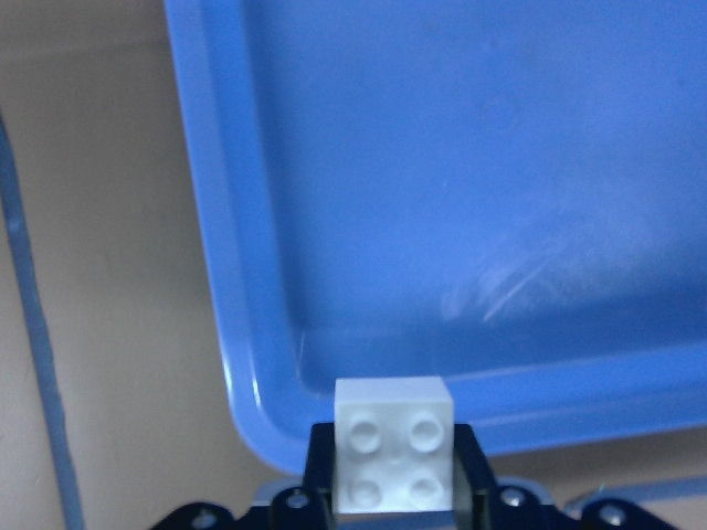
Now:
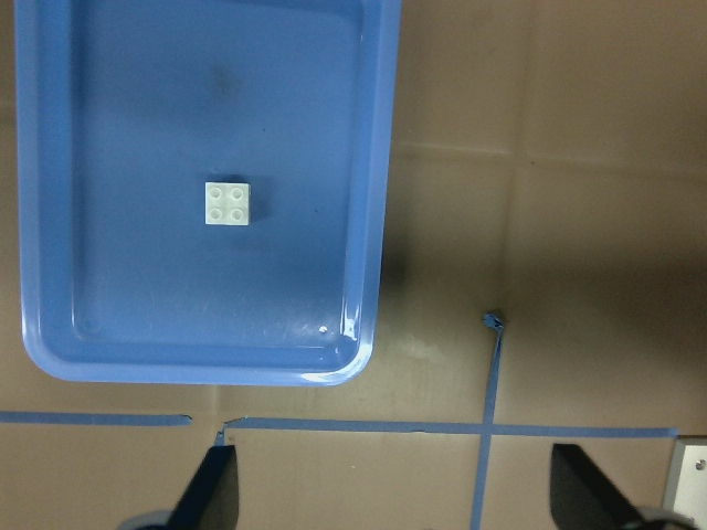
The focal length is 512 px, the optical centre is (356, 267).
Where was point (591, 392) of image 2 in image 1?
out of view
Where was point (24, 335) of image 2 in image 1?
[235, 409]
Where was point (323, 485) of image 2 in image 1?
out of view
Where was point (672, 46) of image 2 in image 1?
out of view
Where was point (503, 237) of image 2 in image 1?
out of view
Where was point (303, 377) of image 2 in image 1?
out of view
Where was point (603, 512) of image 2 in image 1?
on the gripper
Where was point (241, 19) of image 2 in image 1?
out of view
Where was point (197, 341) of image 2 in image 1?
[503, 369]
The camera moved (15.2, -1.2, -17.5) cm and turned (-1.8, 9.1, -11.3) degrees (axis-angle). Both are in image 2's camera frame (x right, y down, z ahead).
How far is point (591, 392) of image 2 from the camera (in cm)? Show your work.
In image 1: out of view, so can't triangulate
Depth: about 47.6 cm
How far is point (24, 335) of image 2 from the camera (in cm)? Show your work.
In image 1: (235, 409)
Lens distortion: small
With the camera's turn undone = (235, 409) rotated by (1.8, -9.1, 11.3) degrees = (121, 363)
Parallax in x = 121 - 24 = 97 px
Pixels from centre = 121 - 356 = -235 px
Depth = (focal length * move right - pixels from centre * move ahead) / parallax = (512 * 15.2 - (-235) * (-17.5)) / 97 = (7782.4 - 4112.5) / 97 = 3669.9 / 97 = 37.8 cm
